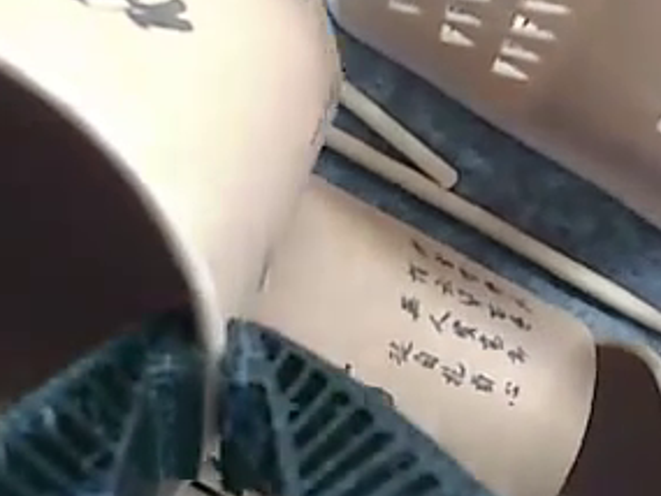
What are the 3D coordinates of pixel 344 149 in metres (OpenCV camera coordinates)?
(0.004, -0.027, 0.285)

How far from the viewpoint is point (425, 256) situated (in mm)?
233

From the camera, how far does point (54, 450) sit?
0.331 feet

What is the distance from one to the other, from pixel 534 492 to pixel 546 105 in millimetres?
94

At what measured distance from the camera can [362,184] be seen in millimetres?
289

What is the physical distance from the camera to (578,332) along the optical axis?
243 millimetres

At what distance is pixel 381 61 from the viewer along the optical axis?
0.29 metres

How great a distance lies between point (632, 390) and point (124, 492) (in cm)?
15.1

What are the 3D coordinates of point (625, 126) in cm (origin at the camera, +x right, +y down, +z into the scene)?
(6.9, -2.9, 24.6)

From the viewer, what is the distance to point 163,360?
0.12m

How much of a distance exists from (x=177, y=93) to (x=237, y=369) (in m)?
0.04

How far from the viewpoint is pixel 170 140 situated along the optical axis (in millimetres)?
122

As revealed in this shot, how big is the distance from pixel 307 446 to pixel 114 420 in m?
0.02

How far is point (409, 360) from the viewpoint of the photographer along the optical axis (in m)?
0.22

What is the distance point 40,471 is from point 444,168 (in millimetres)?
201

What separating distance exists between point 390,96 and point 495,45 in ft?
0.16

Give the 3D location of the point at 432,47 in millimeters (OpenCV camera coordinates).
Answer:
(27, -53, 273)

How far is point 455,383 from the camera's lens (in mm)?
223
